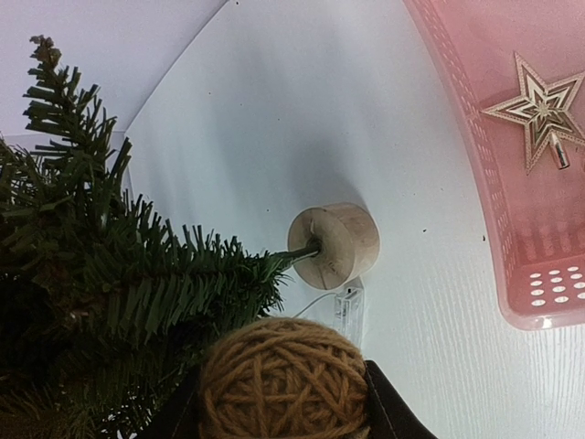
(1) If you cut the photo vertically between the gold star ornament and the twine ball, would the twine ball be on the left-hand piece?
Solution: yes
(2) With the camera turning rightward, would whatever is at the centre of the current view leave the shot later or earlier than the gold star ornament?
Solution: earlier
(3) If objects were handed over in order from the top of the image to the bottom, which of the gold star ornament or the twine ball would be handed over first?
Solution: the gold star ornament
